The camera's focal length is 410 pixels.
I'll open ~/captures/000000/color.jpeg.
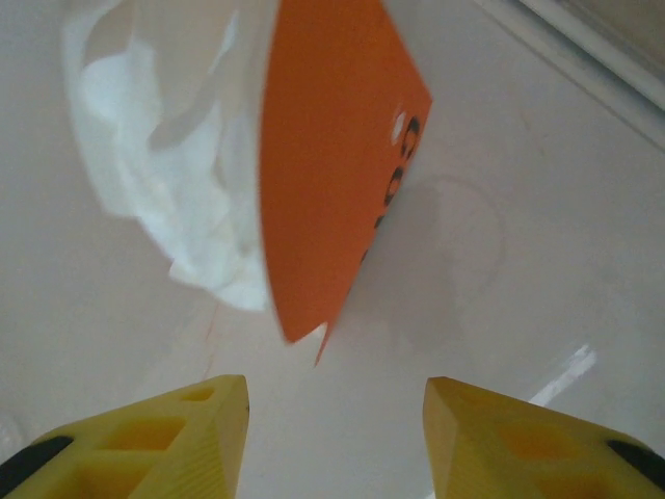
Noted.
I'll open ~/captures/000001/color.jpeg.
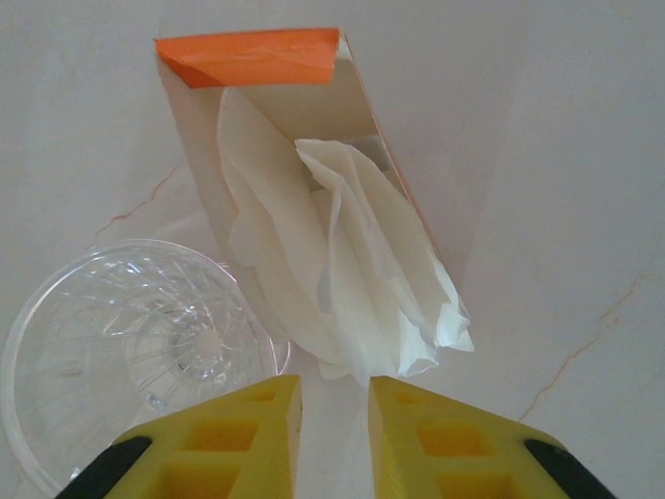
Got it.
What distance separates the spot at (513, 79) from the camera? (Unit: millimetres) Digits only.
235
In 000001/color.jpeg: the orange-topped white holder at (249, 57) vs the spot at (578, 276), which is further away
spot at (578, 276)
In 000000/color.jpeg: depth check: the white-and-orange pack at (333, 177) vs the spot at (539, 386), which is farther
spot at (539, 386)
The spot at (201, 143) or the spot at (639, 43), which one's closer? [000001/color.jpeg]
spot at (201, 143)
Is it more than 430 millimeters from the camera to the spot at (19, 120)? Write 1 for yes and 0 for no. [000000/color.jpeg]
0
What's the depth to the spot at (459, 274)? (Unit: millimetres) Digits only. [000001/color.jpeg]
230
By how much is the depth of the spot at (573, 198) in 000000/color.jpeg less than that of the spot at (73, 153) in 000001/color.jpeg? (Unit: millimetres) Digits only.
63
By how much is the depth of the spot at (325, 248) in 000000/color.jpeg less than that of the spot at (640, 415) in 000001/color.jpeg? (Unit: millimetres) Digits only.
102
